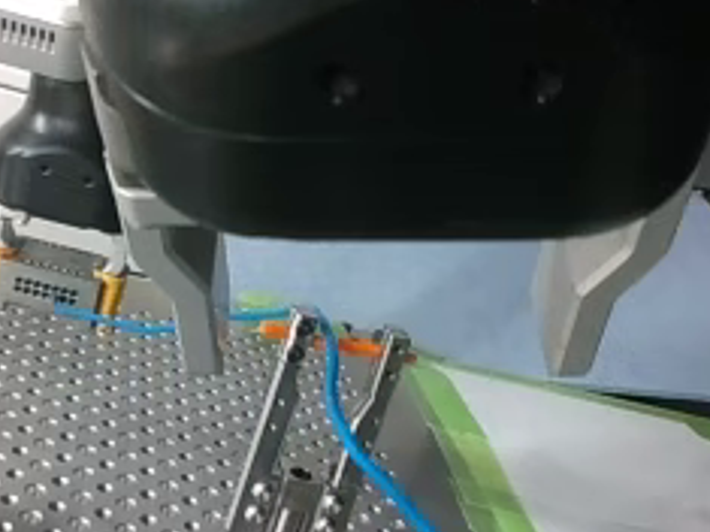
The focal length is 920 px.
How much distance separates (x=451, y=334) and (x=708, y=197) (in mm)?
594

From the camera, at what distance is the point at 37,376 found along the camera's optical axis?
50.0cm

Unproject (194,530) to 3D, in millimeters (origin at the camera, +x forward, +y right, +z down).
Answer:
(410, -73, 120)

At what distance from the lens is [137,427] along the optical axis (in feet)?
1.563

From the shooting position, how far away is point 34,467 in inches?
16.48

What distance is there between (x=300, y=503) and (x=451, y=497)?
0.983 ft

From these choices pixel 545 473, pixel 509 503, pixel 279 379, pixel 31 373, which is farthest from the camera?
pixel 545 473

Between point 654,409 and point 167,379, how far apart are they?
459 mm

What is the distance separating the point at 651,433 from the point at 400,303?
22.9 centimetres

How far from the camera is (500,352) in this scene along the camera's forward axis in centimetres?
79.6

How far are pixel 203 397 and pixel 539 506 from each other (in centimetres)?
21.1

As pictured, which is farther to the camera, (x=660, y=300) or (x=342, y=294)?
(x=660, y=300)

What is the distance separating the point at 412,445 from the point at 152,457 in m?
0.176

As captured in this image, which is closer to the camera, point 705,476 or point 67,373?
point 67,373

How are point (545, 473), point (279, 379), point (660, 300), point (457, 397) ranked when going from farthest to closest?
point (660, 300), point (457, 397), point (545, 473), point (279, 379)

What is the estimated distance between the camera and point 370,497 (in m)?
0.488

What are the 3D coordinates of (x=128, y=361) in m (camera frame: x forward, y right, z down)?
(0.548, -0.137, 0.058)

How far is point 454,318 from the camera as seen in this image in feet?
2.639

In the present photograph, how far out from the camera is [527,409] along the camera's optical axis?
70.1 cm

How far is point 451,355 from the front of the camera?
2.522 feet

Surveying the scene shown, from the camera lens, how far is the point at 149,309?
632mm

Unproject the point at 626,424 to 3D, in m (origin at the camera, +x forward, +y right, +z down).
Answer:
(0.747, 0.219, 0.128)

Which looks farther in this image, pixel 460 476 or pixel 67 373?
pixel 460 476
